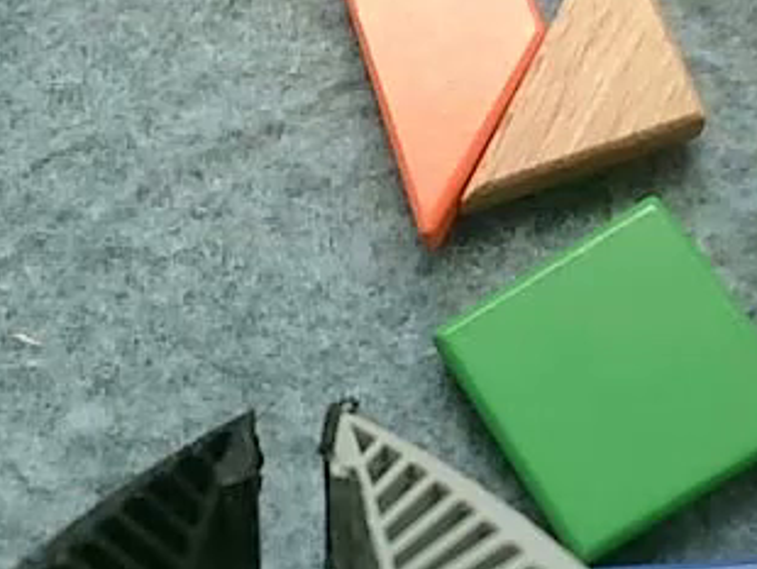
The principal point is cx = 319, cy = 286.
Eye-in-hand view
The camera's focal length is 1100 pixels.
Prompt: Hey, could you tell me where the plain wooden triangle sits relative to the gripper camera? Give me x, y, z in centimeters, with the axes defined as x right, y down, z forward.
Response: (3.8, -2.9, 15.0)

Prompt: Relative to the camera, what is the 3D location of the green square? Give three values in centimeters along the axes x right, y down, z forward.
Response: (3.9, 1.1, 14.0)

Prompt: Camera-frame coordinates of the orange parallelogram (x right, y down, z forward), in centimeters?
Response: (1.8, -4.0, 15.7)

